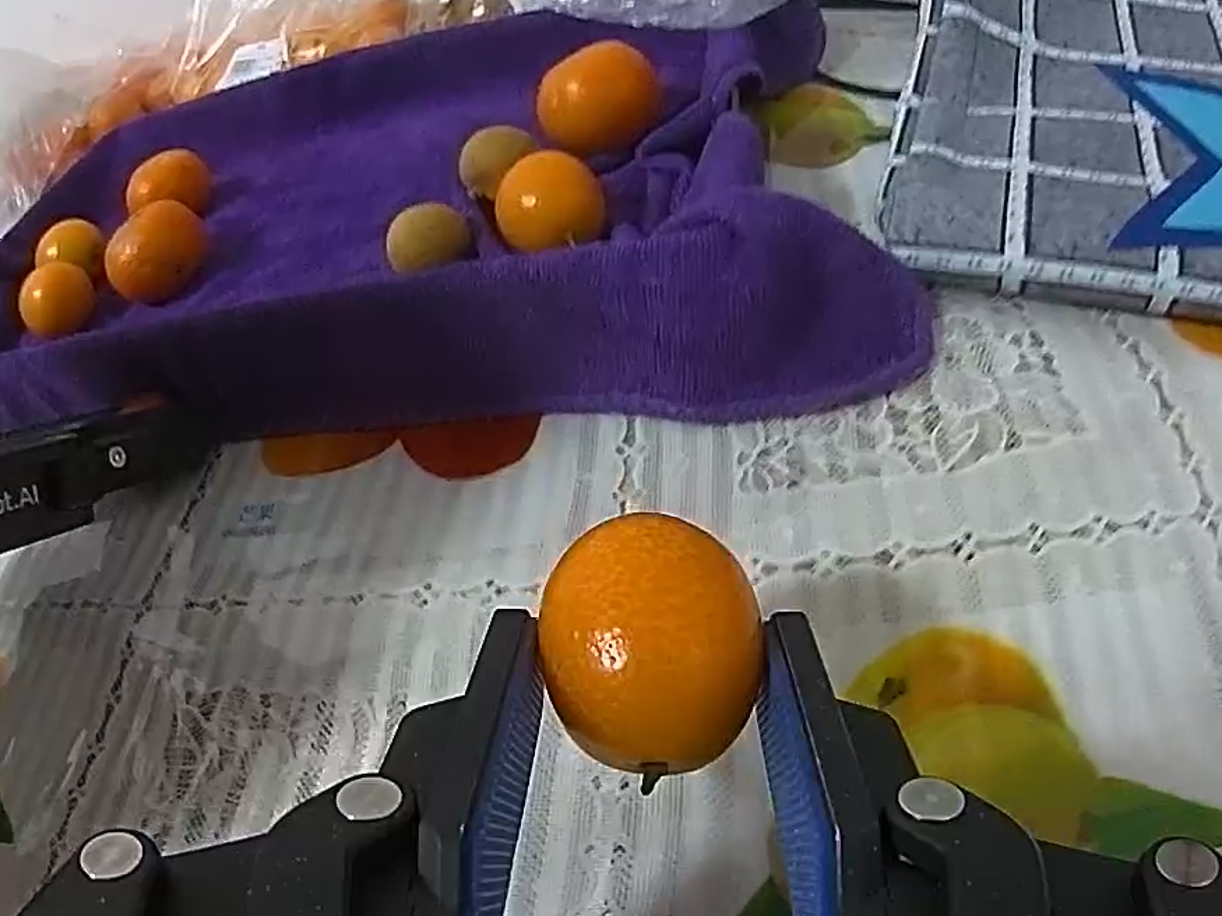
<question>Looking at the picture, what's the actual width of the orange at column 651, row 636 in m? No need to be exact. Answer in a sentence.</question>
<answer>The true width of the orange at column 651, row 636 is 0.03 m.</answer>
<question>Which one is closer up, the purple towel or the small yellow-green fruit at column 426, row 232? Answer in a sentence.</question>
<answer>Between the purple towel and the small yellow-green fruit at column 426, row 232, the lens is nearest to the purple towel.</answer>
